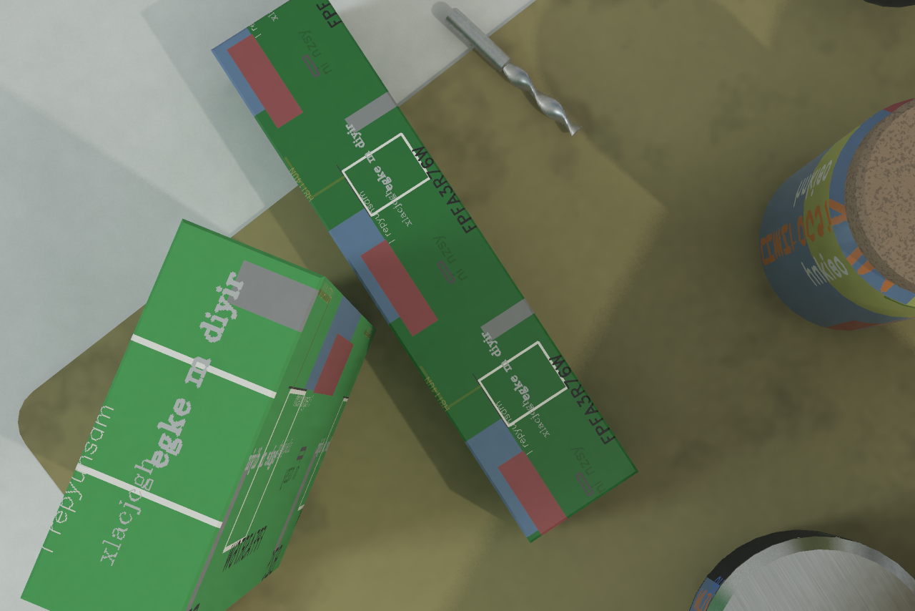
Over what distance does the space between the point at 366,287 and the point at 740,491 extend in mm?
156

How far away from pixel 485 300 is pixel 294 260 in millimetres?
81

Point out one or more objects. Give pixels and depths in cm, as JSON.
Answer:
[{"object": "box", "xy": [204, 435], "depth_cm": 30.1}]

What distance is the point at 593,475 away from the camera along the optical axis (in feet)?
1.474

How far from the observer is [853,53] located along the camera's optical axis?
1.637ft

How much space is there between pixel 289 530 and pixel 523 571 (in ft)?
0.283

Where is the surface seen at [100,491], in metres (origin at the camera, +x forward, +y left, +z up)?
(0.300, 0.080, -0.042)

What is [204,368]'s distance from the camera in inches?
11.92

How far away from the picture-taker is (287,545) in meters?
0.481

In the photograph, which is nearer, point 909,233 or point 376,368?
point 909,233

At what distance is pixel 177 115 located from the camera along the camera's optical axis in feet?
1.639

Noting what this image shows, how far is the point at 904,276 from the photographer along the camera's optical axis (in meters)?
0.374

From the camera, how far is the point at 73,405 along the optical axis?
1.603 feet

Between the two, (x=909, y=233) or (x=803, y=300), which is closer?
(x=909, y=233)

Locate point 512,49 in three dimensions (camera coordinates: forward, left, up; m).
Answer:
(0.499, -0.021, 0.096)

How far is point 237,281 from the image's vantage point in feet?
0.999

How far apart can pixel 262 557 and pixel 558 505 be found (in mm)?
101

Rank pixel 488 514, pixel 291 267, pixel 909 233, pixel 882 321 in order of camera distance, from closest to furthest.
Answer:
pixel 291 267, pixel 909 233, pixel 882 321, pixel 488 514
